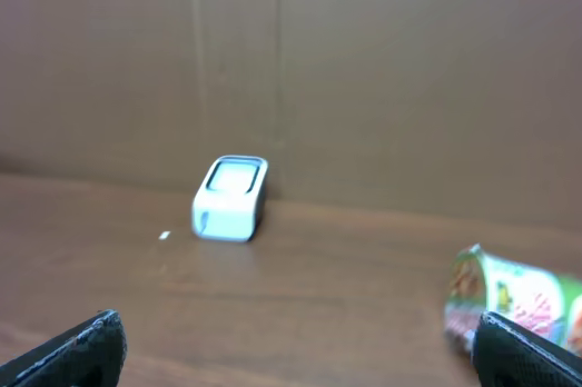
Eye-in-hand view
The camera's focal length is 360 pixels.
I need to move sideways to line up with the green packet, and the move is 21.8 centimetres right.
